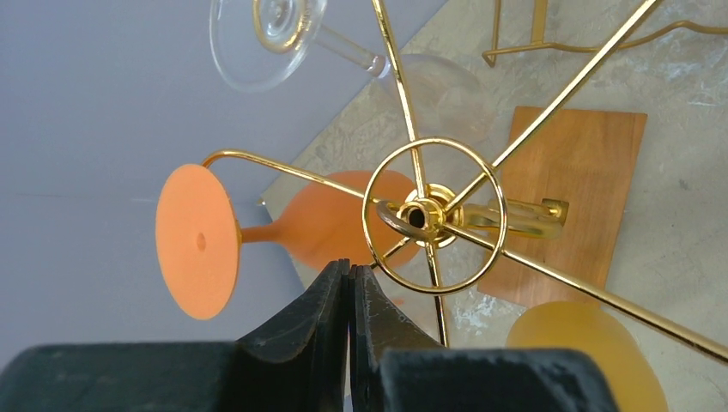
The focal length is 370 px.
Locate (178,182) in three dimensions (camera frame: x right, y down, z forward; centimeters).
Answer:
(-9.5, -1.3, 18.4)

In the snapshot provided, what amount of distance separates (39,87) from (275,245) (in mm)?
381

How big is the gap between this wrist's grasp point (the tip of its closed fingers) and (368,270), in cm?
2.3

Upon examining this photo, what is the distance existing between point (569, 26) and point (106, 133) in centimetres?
51.8

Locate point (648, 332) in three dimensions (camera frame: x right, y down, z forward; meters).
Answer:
(0.272, 0.122, 0.356)

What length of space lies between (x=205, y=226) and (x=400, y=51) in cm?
42.1

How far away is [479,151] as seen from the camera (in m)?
0.447

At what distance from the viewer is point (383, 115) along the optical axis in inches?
20.55

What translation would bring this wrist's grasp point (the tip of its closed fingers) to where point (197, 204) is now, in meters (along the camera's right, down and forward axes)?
(-0.074, -0.026, 0.026)

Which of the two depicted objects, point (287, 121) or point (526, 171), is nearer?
point (526, 171)

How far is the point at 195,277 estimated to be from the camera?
0.173m

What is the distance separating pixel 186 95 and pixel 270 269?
0.304 m

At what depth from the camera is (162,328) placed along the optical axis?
436 millimetres

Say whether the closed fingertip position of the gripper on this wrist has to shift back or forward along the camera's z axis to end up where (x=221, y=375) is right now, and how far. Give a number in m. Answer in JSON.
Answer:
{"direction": "back", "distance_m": 0.117}

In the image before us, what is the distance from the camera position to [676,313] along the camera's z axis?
1.127 ft

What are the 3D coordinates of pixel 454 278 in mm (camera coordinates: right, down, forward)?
(108, 89, 463)

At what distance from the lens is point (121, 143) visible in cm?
42.5

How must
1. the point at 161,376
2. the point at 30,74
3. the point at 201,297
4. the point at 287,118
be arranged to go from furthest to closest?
1. the point at 287,118
2. the point at 30,74
3. the point at 201,297
4. the point at 161,376

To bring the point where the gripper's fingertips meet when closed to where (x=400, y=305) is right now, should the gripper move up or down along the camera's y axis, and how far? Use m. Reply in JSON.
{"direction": "down", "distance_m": 0.108}

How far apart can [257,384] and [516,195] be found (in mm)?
411

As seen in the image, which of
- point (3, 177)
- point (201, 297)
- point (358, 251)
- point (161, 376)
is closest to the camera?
point (161, 376)

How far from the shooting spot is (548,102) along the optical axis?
40.5cm

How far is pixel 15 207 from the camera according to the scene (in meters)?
0.400

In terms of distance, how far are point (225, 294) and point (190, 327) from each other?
0.357m

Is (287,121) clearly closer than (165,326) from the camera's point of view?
No

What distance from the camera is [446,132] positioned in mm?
464

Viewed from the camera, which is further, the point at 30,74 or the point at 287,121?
the point at 287,121
